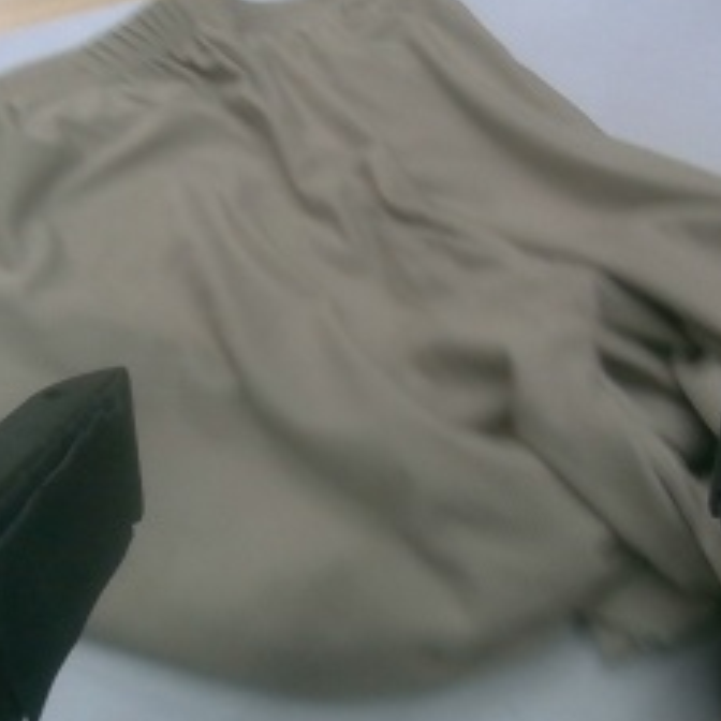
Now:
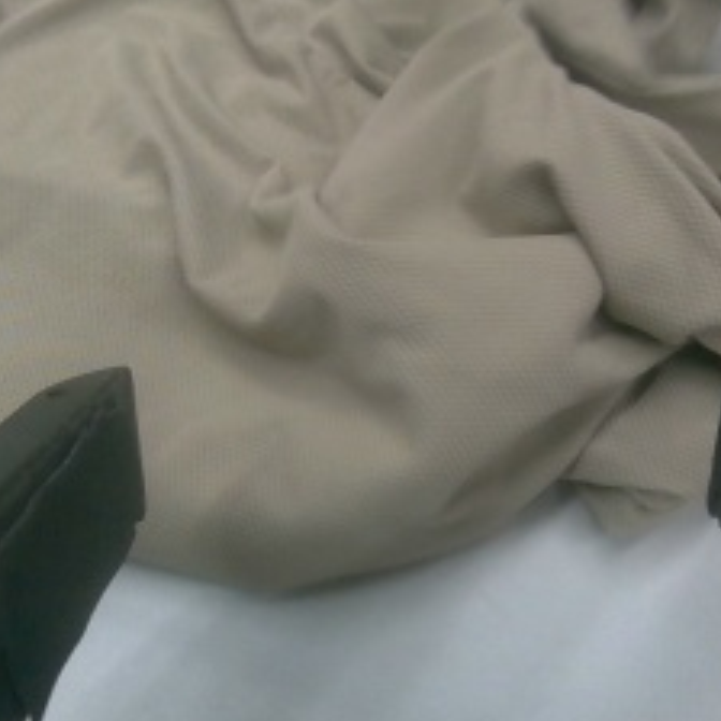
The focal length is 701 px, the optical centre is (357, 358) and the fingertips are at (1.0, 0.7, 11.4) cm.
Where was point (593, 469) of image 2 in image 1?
[602, 609]
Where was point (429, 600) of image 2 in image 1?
[464, 711]
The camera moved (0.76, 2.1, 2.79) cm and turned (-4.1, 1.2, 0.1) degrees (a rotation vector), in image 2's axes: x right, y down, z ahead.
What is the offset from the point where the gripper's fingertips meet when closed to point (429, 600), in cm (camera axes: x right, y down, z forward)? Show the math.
In image 1: (464, 711)
Lens distortion: small
Corrected for the turn = (464, 711) rotated by (4.1, -1.2, -0.1) degrees = (446, 649)
Parallax in y = 649 - 600 = 49 px
Pixels from centre = 649 - 358 = 291 px
Depth = (focal length * move down - pixels from centre * move ahead) / parallax = (701 * 2.1 - 291 * 2.79) / 49 = (1472.1 - 811.89) / 49 = 660.21 / 49 = 13.5 cm
Right of the camera = (x - centre x) * depth / focal length = (429 - 357) * 13.5 / 701 = 1.4 cm
Down from the camera = (y - centre y) * depth / focal length = (600 - 358) * 13.5 / 701 = 4.7 cm
Offset = (right, down, depth) - fingertips = (1.4, 4.7, 13.5) - (1.0, 0.7, 11.4) = (0.4, 4.0, 2.1) cm
Would closing now pinch that exact spot? no
